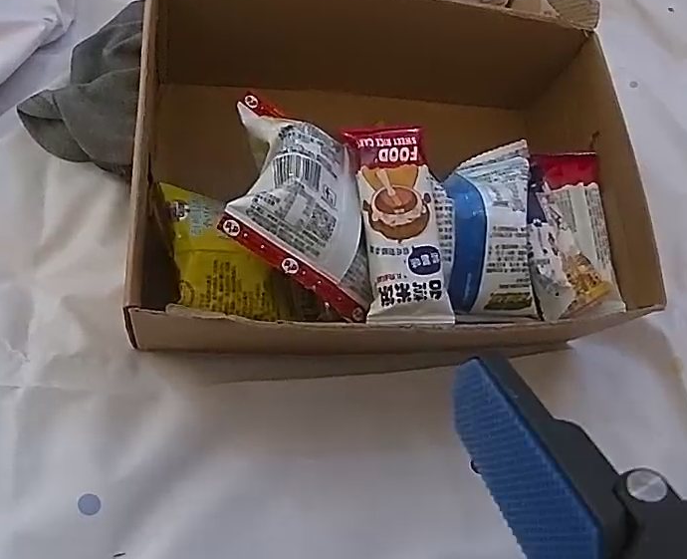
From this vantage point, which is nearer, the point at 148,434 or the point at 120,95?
the point at 148,434

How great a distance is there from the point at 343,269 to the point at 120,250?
0.149 meters

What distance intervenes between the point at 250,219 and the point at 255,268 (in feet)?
0.185

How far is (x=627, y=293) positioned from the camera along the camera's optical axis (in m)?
0.336

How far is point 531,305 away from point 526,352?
0.166 ft

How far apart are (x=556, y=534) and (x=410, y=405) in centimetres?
24.8

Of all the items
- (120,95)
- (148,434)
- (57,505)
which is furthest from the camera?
(120,95)

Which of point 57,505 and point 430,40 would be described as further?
point 430,40

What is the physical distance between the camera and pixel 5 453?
248mm

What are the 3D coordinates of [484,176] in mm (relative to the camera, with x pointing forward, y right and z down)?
(315, 75, -51)

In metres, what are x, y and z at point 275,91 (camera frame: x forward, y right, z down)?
(0.388, -0.043, -0.123)

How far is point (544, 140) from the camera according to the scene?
41.7 cm

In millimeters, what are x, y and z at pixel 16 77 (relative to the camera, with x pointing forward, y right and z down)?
(421, -259, -159)

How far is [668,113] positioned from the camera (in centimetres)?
55.3

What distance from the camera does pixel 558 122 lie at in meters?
0.400

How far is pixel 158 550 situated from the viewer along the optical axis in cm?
24.6

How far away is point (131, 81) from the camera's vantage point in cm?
39.3

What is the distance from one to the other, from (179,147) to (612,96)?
27.1cm

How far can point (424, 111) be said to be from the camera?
414 mm

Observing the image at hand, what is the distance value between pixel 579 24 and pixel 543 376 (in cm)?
21.4

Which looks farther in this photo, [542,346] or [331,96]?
[331,96]

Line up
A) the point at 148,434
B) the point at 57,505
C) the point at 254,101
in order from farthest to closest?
the point at 254,101 > the point at 148,434 > the point at 57,505

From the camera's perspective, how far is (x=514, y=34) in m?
0.352
